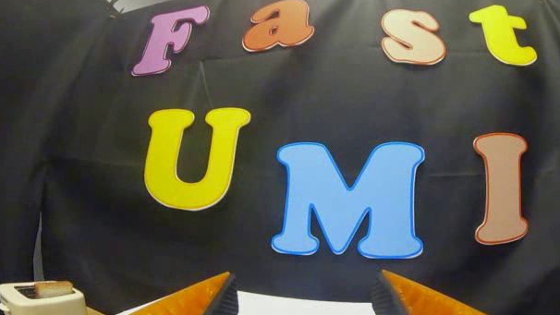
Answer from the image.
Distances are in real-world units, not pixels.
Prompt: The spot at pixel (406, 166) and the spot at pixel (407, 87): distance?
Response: about 226 mm

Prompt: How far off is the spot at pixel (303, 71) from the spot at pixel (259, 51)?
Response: about 160 mm

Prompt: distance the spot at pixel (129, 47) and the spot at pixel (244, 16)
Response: about 435 mm

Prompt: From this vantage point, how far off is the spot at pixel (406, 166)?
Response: about 600 mm

